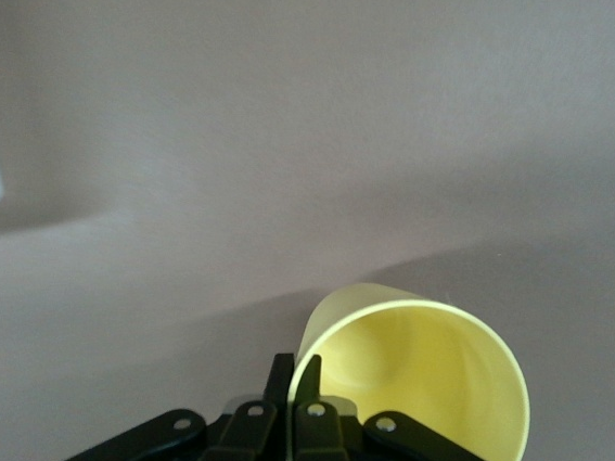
How far into the scene is the spot at <446, 238>, counting from the camera? [inches] Digits only.
Answer:
9.6
Could you estimate how far the spot at <227, 292> is from the camera? [inches] Digits only.
Answer:
9.7
Depth to the spot at <521, 276>, please. [inches] Digits only.
Answer:
9.7
Where along the depth axis is the spot at <360, 164>, counting from the camera? [inches] Digits only.
Answer:
9.5
